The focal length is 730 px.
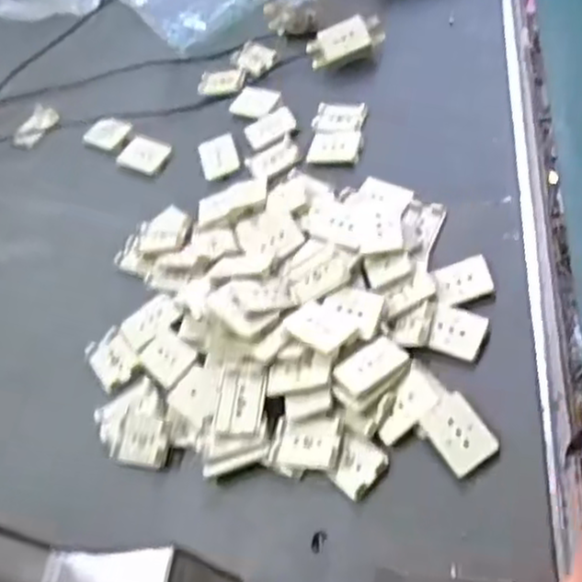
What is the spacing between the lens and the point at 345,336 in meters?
0.421

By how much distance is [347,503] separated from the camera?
39.1 centimetres

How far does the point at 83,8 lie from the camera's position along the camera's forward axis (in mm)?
720

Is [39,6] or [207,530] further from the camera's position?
[39,6]

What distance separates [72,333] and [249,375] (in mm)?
157

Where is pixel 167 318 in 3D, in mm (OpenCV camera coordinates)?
(-75, 16, 493)

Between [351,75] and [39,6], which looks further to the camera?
[39,6]

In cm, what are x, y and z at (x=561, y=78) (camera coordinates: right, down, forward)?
(21.6, -17.0, 54.6)

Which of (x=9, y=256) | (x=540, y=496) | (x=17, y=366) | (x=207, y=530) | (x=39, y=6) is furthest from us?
(x=39, y=6)

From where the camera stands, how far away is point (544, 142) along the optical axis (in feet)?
1.729

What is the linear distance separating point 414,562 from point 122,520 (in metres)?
0.166

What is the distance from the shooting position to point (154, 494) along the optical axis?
43.9 cm

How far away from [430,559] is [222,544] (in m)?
0.114

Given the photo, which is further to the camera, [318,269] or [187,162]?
[187,162]

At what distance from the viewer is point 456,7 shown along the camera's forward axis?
564 mm

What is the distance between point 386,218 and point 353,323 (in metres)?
0.070

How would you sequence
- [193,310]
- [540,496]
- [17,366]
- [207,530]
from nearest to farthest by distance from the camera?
[540,496], [207,530], [193,310], [17,366]

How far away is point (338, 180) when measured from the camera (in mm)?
512

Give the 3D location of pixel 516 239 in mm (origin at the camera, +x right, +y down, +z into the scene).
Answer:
(142, -32, 442)

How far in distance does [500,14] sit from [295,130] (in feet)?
0.622

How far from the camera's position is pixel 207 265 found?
487 millimetres

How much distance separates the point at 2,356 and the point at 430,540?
32.2 centimetres

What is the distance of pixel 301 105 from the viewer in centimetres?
55.8
